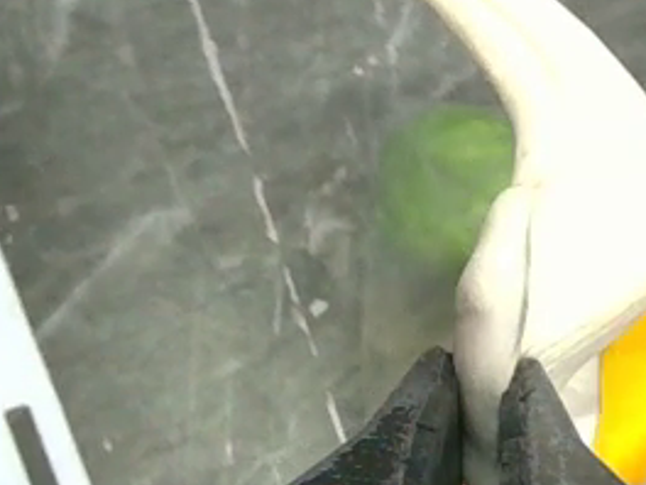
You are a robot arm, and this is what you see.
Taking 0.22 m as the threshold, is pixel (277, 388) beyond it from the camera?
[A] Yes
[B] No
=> [A]
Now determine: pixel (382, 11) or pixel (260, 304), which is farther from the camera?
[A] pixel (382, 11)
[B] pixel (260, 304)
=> [A]
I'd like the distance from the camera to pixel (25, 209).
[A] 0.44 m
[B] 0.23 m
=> [A]
